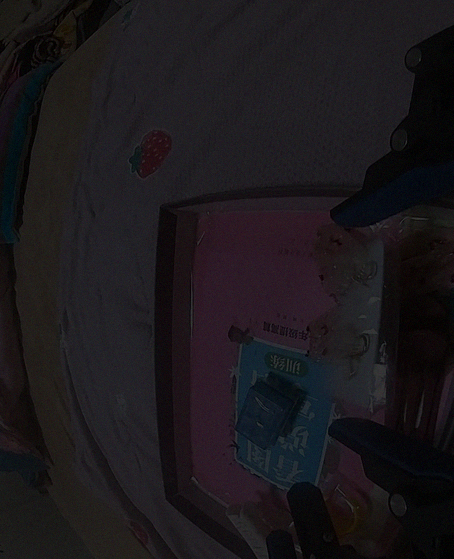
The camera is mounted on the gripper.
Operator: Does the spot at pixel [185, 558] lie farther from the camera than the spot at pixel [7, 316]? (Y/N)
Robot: N
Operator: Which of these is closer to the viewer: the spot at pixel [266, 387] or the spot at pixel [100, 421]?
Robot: the spot at pixel [266, 387]
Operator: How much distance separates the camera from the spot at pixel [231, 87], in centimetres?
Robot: about 23.8 cm
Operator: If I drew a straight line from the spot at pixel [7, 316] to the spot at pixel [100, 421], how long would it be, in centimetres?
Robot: about 79.5 cm
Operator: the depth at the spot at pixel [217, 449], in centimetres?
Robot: about 26.8 cm
